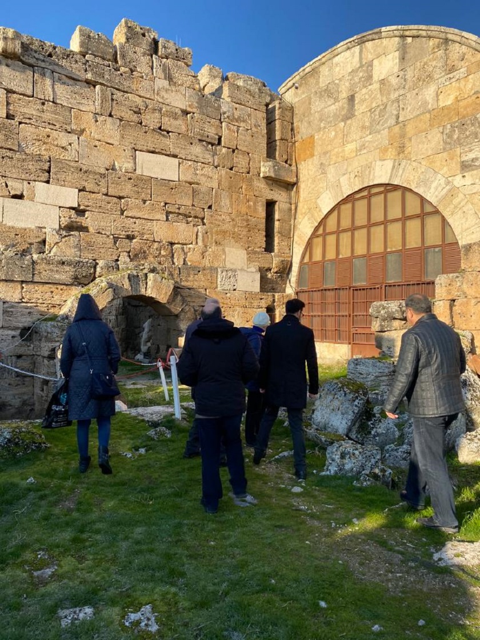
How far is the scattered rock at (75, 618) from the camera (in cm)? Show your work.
Opposite edges: (59, 619), (93, 609)
Actual size ≈ 18.2 cm
Apparent size = √((93 − 59)² + (619 − 609)²) = 35 px
Focal length ≈ 500 px
Depth = focal length × actual size ÷ apparent size = 500 × 18.2 ÷ 35 = 260.0 cm
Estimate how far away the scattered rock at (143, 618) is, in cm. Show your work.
Opposite edges: (122, 621), (157, 621)
Actual size ≈ 17.5 cm
Apparent size = 157 − 122 = 35 px
Depth = focal length × actual size ÷ apparent size = 500 × 17.5 ÷ 35 = 250.0 cm
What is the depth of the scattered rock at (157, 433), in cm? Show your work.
Opposite edges: (147, 434), (171, 431)
Actual size ≈ 28.0 cm
Apparent size = √((171 − 147)² + (434 − 431)²) = 24 px
Depth = focal length × actual size ÷ apparent size = 500 × 28.0 ÷ 24 = 583.3 cm
